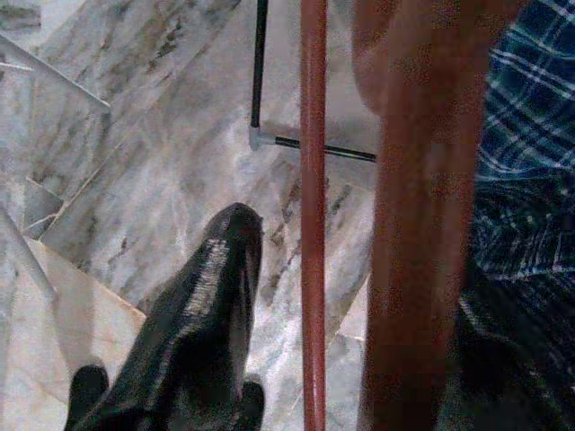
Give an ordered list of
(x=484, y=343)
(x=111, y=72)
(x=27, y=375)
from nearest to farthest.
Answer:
(x=484, y=343) < (x=27, y=375) < (x=111, y=72)

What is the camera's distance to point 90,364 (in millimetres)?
689

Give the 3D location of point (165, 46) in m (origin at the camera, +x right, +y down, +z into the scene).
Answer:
(-0.277, -0.380, 0.823)

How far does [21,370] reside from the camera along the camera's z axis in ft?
2.234

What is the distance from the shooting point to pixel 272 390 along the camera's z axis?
2.254 ft

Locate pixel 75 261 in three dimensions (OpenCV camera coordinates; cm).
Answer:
(-42.1, 9.7, 72.0)

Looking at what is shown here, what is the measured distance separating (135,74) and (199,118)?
0.592 ft

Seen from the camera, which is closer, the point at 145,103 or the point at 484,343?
the point at 484,343

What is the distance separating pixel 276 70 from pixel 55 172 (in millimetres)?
521

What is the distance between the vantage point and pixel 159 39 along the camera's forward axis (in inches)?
32.54

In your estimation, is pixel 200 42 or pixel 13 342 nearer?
pixel 13 342

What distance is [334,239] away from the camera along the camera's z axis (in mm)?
749

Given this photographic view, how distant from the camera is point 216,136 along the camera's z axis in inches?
30.77

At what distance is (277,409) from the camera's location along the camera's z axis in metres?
0.680

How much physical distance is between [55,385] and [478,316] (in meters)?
0.832

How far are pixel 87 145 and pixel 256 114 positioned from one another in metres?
0.374

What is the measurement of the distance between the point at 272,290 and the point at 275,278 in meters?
0.023

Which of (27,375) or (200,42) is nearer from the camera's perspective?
(27,375)

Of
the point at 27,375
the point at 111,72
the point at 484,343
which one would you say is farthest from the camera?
the point at 111,72

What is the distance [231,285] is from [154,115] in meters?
0.806

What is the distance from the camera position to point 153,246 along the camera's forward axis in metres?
0.732

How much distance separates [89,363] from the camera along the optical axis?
0.689m

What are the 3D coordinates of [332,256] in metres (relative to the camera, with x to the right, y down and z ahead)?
(0.092, 0.089, 0.742)
